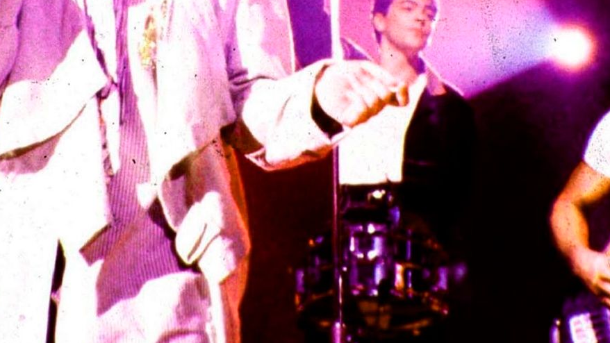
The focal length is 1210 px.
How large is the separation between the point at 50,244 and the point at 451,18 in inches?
77.3

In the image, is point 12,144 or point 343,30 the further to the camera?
point 343,30

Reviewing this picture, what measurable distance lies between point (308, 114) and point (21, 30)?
0.60 m

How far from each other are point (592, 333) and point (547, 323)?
0.71 meters

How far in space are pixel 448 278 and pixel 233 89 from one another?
120cm

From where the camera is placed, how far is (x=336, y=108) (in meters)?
2.05

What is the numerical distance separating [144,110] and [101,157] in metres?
0.15

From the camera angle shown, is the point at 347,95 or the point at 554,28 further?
the point at 554,28

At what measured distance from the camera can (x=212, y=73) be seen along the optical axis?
2.23 m

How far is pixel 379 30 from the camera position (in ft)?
11.9

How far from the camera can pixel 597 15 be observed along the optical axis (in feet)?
13.5

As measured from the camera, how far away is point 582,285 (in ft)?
11.5

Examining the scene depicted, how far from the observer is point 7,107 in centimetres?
224

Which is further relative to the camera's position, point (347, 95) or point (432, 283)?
point (432, 283)

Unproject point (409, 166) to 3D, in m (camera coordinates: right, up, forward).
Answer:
(0.30, 0.01, 3.49)

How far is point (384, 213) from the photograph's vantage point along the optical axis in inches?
127

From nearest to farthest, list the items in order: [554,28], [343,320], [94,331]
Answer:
[94,331]
[343,320]
[554,28]

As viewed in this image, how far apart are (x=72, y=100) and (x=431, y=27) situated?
1.72 metres

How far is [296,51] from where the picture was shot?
3.01 m

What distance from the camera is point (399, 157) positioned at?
136 inches

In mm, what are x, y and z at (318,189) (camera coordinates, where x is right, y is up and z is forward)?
(40, -56, 3729)

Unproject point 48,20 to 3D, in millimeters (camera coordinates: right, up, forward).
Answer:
(-493, 290, 2284)

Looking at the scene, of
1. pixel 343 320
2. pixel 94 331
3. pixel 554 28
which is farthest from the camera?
pixel 554 28
